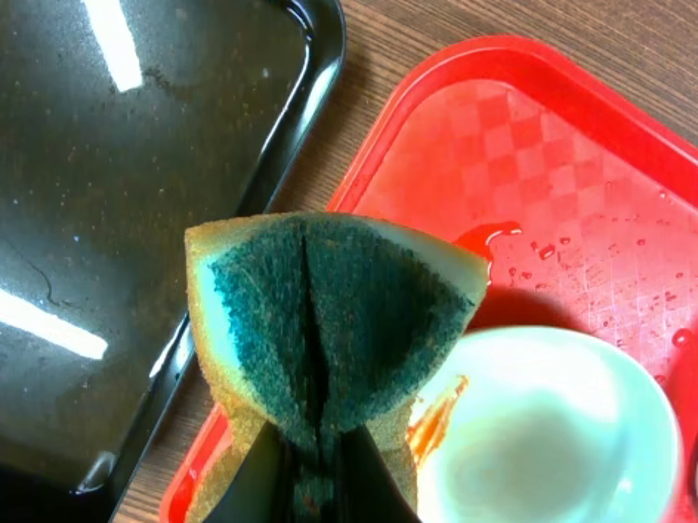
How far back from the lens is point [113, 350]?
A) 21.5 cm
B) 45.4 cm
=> A
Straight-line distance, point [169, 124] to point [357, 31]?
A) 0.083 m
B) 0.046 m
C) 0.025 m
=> A
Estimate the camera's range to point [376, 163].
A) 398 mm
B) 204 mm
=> B
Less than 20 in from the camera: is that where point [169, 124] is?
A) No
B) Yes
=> B
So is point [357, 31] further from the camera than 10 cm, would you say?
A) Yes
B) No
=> A
